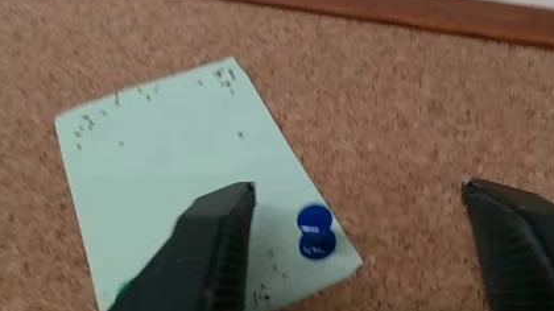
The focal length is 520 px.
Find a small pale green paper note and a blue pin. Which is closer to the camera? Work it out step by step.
Small pale green paper note: pixel (160, 144), depth ≈ 13.1 cm
Blue pin: pixel (318, 240), depth ≈ 10.6 cm
Compare the depths: 10.6 < 13.1
Answer: blue pin
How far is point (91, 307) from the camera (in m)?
0.103
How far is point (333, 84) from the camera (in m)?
0.144
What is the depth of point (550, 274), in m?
0.072
